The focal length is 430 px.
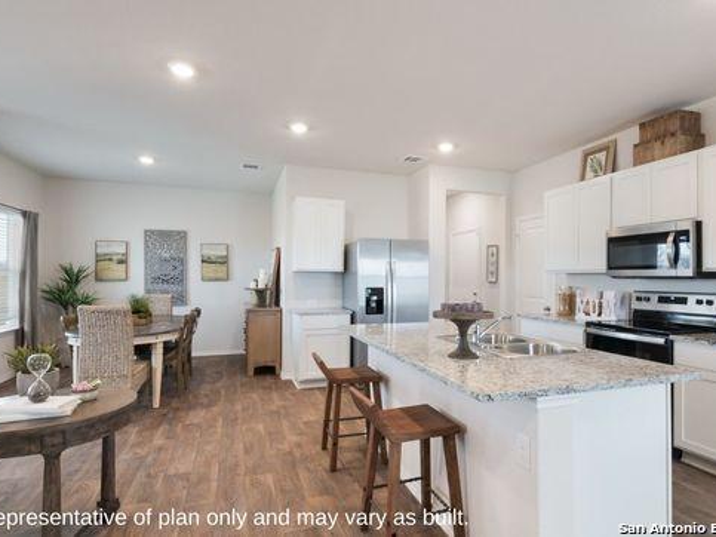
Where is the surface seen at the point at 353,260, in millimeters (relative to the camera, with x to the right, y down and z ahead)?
(-41, -97, 5159)

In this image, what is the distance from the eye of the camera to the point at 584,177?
4.24 m

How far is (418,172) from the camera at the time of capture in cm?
557

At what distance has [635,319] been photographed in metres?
3.61

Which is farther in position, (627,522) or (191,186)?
(191,186)

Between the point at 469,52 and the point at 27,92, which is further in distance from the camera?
the point at 27,92

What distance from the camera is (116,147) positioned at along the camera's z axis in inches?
190

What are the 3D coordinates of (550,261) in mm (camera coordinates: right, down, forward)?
(1996, -69, 4357)

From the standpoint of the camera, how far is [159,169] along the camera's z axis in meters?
5.82

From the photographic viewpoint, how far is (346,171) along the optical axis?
5.65 m

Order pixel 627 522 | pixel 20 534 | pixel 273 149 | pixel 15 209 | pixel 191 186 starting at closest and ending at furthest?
pixel 627 522 → pixel 20 534 → pixel 273 149 → pixel 15 209 → pixel 191 186

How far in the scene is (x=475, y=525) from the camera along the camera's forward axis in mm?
1912

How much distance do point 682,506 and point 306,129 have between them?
3.90 m

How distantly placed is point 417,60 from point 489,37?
471 mm

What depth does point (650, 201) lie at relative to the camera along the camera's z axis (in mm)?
3318

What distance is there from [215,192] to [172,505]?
213 inches

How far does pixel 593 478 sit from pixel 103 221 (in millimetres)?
7081

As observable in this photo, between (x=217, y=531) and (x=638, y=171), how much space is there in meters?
3.88

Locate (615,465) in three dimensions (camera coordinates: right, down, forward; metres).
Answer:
(1.04, 0.79, 1.69)

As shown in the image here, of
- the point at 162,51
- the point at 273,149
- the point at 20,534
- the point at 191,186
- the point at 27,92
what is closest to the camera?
the point at 20,534

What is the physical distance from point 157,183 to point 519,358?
6.21 m

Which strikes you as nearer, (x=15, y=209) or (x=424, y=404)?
(x=424, y=404)

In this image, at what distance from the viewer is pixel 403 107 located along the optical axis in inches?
137
